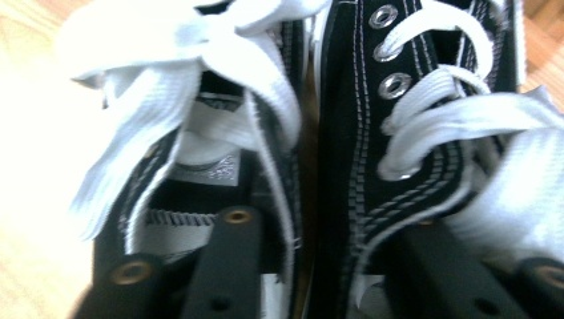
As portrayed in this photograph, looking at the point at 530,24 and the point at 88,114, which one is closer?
the point at 88,114

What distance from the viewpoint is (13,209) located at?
0.13 metres

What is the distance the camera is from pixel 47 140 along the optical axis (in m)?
0.14

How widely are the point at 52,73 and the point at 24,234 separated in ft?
0.26

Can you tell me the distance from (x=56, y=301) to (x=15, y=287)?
0.02 m

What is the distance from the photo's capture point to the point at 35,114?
139 mm

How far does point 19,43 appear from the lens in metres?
0.14

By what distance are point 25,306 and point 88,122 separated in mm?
84

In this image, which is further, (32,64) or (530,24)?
(530,24)

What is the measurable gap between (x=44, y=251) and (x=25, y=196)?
27mm

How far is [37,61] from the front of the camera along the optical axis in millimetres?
143

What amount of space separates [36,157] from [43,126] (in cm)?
1.5

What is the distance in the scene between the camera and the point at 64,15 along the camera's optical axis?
0.15 metres

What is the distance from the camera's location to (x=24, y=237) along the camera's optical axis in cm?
12.9

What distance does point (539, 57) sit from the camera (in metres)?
0.17

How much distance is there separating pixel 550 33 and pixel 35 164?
286 millimetres

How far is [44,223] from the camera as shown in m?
0.13

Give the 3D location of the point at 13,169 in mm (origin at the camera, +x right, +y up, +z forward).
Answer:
(-124, -5, 133)

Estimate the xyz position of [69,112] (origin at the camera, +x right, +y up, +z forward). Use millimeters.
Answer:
(-104, 23, 140)

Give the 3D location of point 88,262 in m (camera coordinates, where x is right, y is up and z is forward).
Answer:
(-0.087, -0.047, 0.130)
